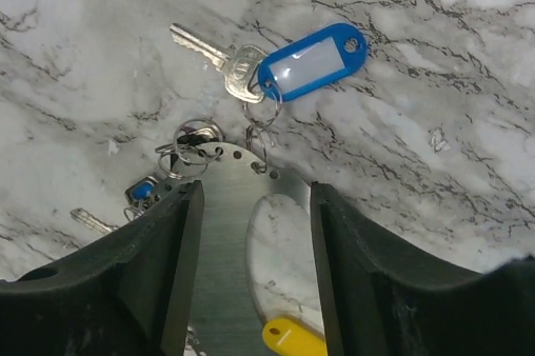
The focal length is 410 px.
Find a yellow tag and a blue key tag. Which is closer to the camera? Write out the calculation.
Yellow tag: pixel (294, 342), depth ≈ 22.1 cm
Blue key tag: pixel (334, 53), depth ≈ 17.4 cm
Depths: 17.4 < 22.1
Closer: blue key tag
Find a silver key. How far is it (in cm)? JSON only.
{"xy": [238, 65], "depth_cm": 18.7}
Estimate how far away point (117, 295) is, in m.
0.070
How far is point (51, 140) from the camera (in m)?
0.227
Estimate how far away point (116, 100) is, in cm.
20.8
